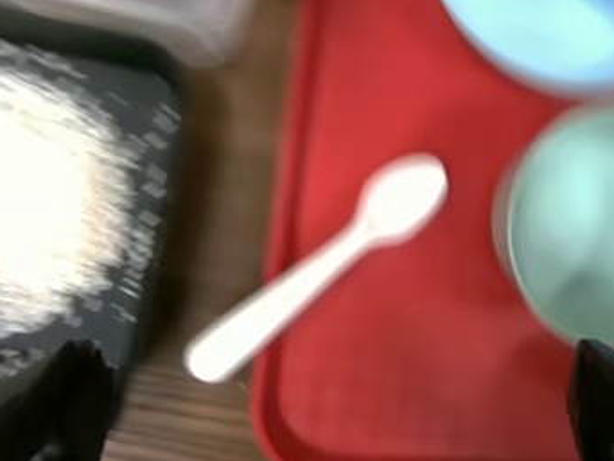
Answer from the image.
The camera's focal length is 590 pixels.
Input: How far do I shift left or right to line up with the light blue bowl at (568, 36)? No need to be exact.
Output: Right by 0.13 m
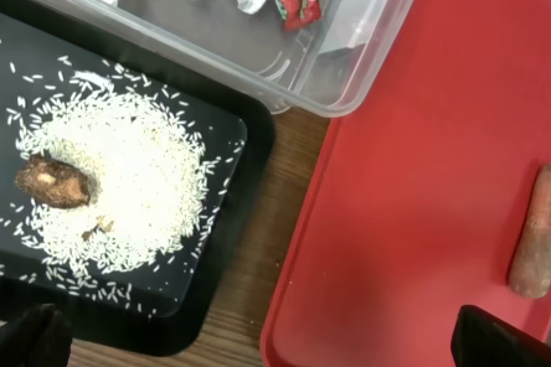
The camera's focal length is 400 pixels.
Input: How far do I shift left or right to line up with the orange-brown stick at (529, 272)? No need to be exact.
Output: Right by 0.25 m
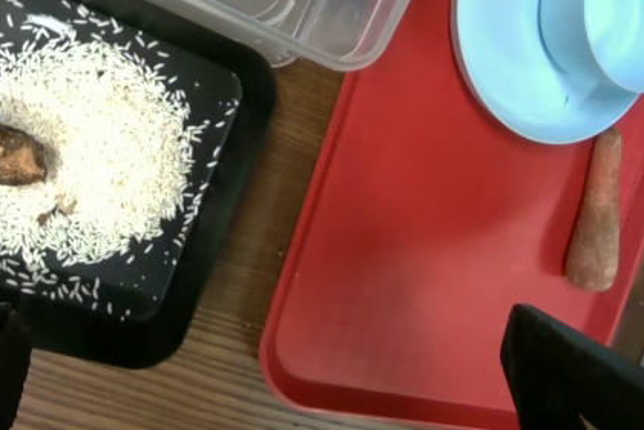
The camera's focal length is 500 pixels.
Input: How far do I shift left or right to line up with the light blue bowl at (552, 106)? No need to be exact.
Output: Right by 0.21 m
